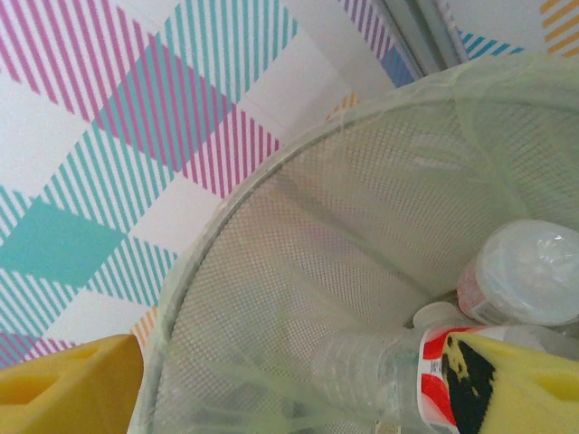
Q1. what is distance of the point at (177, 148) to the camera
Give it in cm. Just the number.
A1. 33.3

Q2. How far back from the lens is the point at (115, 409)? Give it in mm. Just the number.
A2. 80

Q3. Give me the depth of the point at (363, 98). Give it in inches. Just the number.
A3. 14.9

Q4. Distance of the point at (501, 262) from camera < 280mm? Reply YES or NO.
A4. YES

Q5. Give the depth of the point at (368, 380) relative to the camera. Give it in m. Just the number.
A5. 0.239

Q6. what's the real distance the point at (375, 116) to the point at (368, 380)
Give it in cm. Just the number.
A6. 17.3

